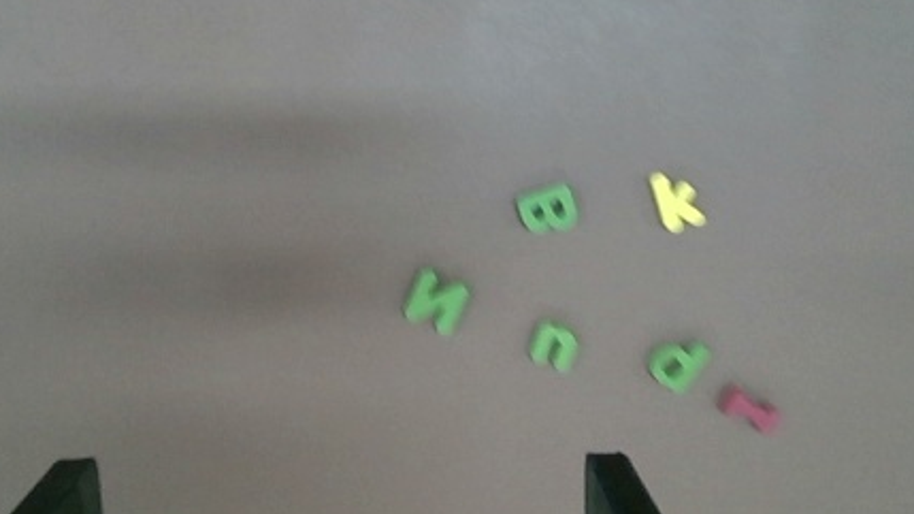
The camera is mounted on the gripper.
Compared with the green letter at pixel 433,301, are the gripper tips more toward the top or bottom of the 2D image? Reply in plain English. The gripper tips are closer to the bottom edge than the green letter at pixel 433,301.
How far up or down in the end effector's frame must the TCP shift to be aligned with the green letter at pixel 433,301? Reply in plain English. In the gripper's frame, the vertical correction needed to align with the green letter at pixel 433,301 is 2.3 in down.
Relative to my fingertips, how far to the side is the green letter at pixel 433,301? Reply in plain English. For the green letter at pixel 433,301: 1.4 in right.
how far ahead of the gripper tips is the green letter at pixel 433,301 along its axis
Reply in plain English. The green letter at pixel 433,301: 12.7 in.
